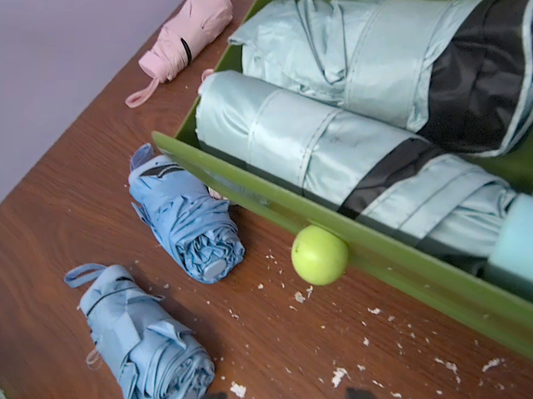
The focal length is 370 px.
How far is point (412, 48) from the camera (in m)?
0.15
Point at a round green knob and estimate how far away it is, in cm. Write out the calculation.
Position in the image: (319, 253)
Endpoints: (293, 242), (344, 272)
Size in the image = √((344 - 293)² + (272 - 242)²) = 59 px
Physical size ≈ 2.4 cm
Depth = focal length · physical size / size in the image = 370 · 2.4 / 59 = 15.1 cm
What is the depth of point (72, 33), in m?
0.59
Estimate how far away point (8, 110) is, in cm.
55.6
